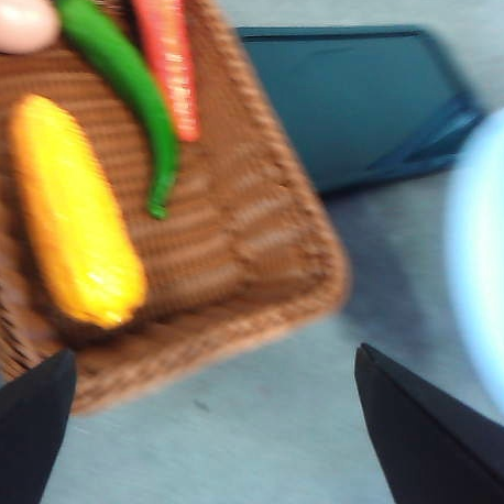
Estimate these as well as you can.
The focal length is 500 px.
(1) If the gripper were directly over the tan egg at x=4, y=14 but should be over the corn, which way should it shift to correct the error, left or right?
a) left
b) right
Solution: b) right
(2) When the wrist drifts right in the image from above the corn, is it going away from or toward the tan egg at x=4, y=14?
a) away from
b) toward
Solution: a) away from
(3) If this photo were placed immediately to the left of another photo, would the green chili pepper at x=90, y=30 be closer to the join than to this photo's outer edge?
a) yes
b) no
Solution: b) no
